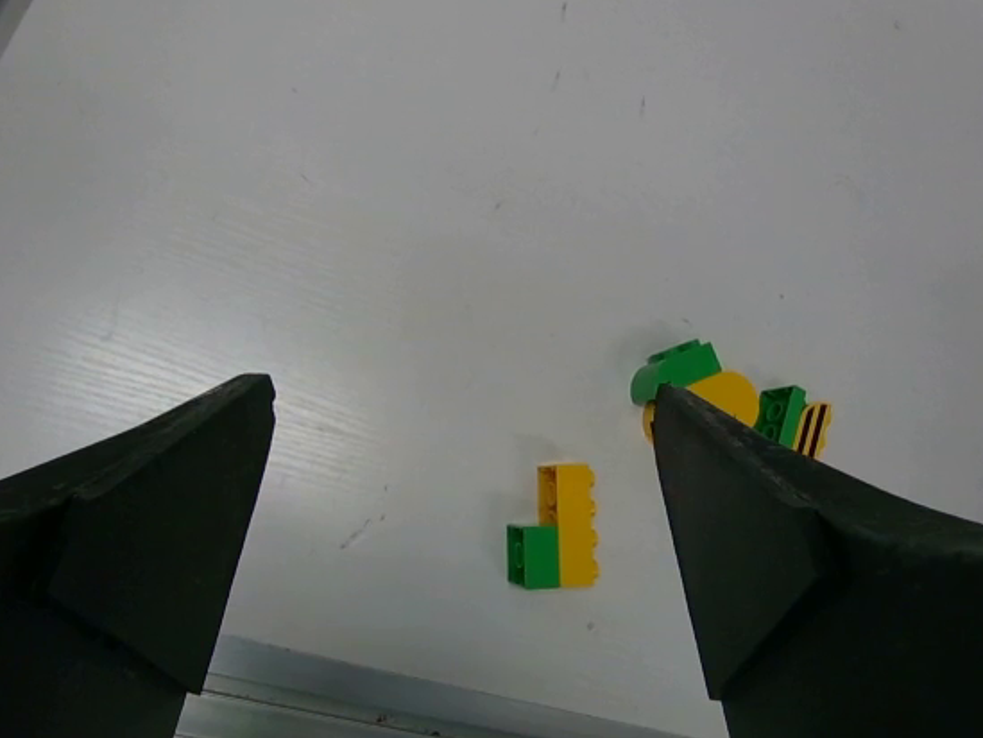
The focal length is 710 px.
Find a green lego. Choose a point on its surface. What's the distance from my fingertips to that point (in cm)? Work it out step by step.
Where the fingertips would meet: at (458, 397), depth ≈ 14.9 cm
Green lego: at (532, 545), depth ≈ 36.4 cm
Forward = object depth - fingertip depth = 36.4 - 14.9 = 21.5 cm
Right of the fingertips ≈ 3.0 cm
Down from the fingertips ≈ 10.1 cm
Distance = √(forward² + right² + down²) = √(21.5² + 3.0² + 10.1²) = 23.9 cm
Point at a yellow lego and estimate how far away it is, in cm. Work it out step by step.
Position in the image: (564, 482)
Edge pixels: (564, 464), (572, 587)
Size in pixels = √((572 - 564)² + (587 - 464)²) = 123 px
Real size ≈ 6.3 cm
Depth = focal length × real size / size in pixels = 710 × 6.3 / 123 = 36.4 cm
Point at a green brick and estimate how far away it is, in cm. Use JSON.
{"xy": [779, 405], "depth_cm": 43.6}
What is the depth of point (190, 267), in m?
0.380
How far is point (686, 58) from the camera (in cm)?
50.0
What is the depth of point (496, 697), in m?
0.374
